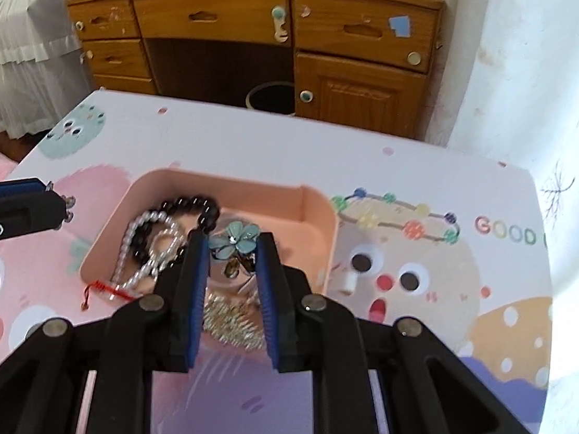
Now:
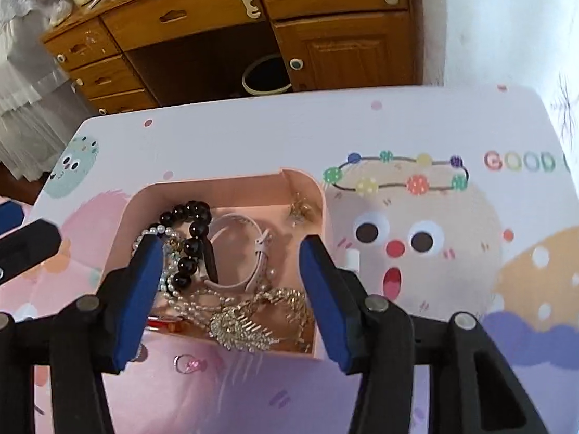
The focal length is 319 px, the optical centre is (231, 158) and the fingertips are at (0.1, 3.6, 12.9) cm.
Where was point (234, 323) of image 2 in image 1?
[230, 320]
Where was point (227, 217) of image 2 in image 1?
[231, 218]
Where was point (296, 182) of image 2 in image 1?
[310, 201]
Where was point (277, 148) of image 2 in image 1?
[292, 166]
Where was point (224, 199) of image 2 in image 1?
[233, 200]
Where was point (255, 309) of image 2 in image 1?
[245, 311]
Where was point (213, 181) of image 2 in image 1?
[227, 180]
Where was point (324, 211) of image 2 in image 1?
[334, 236]
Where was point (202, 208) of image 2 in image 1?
[210, 204]
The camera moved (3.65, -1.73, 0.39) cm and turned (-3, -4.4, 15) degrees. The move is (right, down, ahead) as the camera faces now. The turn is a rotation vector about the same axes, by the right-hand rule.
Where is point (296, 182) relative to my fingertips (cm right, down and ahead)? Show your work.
Same point in image 1: (310, 201)
Lens distortion: small
Corrected for the turn = (310, 201) rotated by (3, 4.4, -15) degrees = (342, 160)
Disparity in x = 342 − 296 = 46 px
Pixels from centre = 342 − 231 = 111 px
Depth = (focal length × move right − pixels from centre × move ahead) / disparity = (319 × 3.65 − 111 × 0.39) / 46 = (1164.35 − 43.29) / 46 = 1121.06 / 46 = 24.4 cm
Right of the camera ≈ 5.1 cm
Down from the camera ≈ 1.8 cm
Offset = (right, down, depth) − fingertips = (5.1, 1.8, 24.4) − (0.1, 3.6, 12.9) = (5.0, -1.8, 11.5) cm
Would the fingertips close on that exact spot? no
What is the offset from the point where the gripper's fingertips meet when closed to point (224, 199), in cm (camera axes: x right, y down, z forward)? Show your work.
Same point in image 1: (233, 200)
Lens distortion: small
Corrected for the turn = (233, 200) rotated by (3, 4.4, -15) degrees = (266, 178)
Disparity in x = 266 − 224 = 42 px
Pixels from centre = 266 − 231 = 35 px
Depth = (focal length × move right − pixels from centre × move ahead) / disparity = (319 × 3.65 − 35 × 0.39) / 42 = (1164.35 − 13.65) / 42 = 1150.7 / 42 = 27.4 cm
Right of the camera = (x − centre x) × depth / focal length = (224 − 231) × 27.4 / 319 = -0.6 cm
Down from the camera = (y − centre y) × depth / focal length = (199 − 158) × 27.4 / 319 = 3.5 cm
Offset = (right, down, depth) − fingertips = (-0.6, 3.5, 27.4) − (0.1, 3.6, 12.9) = (-0.7, -0.1, 14.5) cm
Would the fingertips close on that exact spot? no
